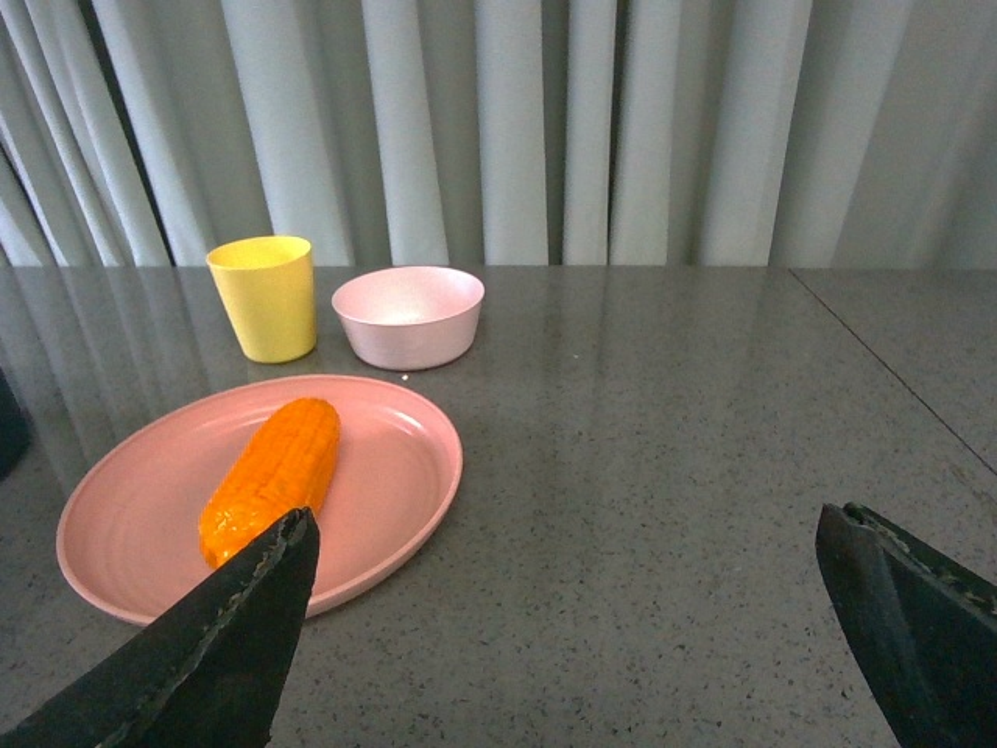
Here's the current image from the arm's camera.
Tell me how far the end effector's fingertips are from the plate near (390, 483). Answer: 0.267 m.
How far is it, along the gripper's heading, from the fingertips to the cup? Answer: 0.352 m.
What is the remaining forward travel for the fingers to reach the corn? Answer: 0.158 m.
how far is the corn off the gripper centerline, left or right? Answer: Left 0.116 m.
